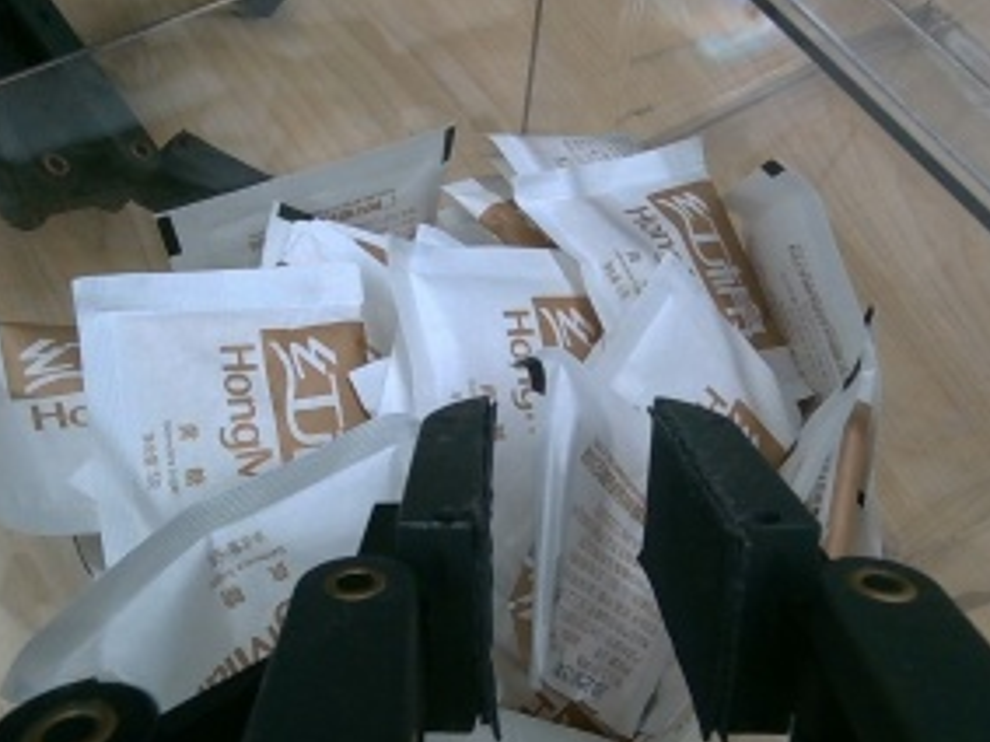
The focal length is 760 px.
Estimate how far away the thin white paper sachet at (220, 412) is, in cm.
12.6
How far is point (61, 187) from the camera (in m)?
0.158
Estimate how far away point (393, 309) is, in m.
0.143
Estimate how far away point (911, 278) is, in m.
0.233
